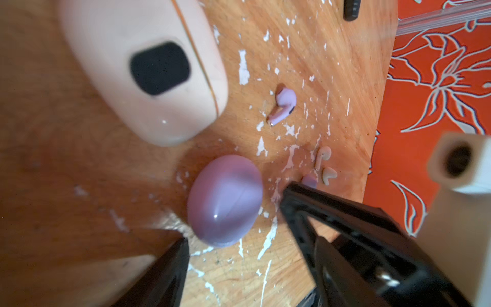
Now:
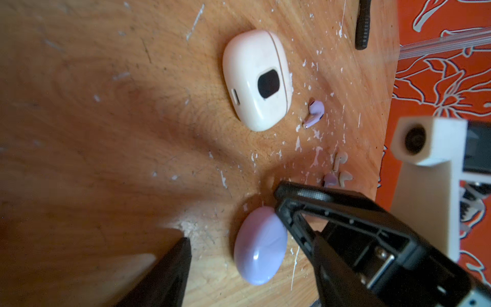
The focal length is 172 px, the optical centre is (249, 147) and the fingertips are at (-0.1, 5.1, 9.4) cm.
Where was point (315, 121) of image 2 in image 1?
[285, 114]
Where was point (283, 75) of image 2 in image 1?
[198, 53]
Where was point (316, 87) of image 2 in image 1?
[288, 70]
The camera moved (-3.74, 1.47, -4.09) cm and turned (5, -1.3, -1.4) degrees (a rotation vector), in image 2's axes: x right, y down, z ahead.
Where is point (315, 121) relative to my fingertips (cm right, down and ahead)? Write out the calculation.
Match in image 1: (285, 114)
Lens distortion: small
With the camera's turn undone = (285, 114) rotated by (-5, 1.3, 1.4) degrees = (289, 130)
Disparity in x = 289 - 315 = -26 px
Pixels from centre = 289 - 249 = 40 px
Depth = (focal length * move right - pixels from centre * move ahead) / disparity = (172 * (-3.74) - 40 * (-4.09)) / (-26) = (-643.28 - (-163.6)) / (-26) = -479.68 / (-26) = 18.4 cm
Right of the camera = (x - centre x) * depth / focal length = (315 - 249) * 18.4 / 172 = 7.1 cm
Down from the camera = (y - centre y) * depth / focal length = (121 - 147) * 18.4 / 172 = -2.8 cm
Offset = (right, down, depth) - fingertips = (7.1, -2.8, 18.4) - (-0.1, 5.1, 9.4) = (7.2, -7.9, 9.0) cm
Between the fingers? no
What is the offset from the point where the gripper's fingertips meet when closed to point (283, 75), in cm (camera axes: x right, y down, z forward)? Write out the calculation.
Match in image 1: (198, 53)
Lens distortion: small
With the camera's turn undone = (198, 53) rotated by (-5, 1.3, 1.4) degrees = (206, 71)
Disparity in x = 206 - 283 = -77 px
Pixels from centre = 206 - 249 = -43 px
Depth = (focal length * move right - pixels from centre * move ahead) / disparity = (172 * (-3.74) - (-43) * (-4.09)) / (-77) = (-643.28 - 175.87) / (-77) = -819.15 / (-77) = 10.6 cm
Right of the camera: about 2.1 cm
Down from the camera: about -4.1 cm
Offset = (right, down, depth) - fingertips = (2.1, -4.1, 10.6) - (-0.1, 5.1, 9.4) = (2.2, -9.2, 1.2) cm
Between the fingers? no
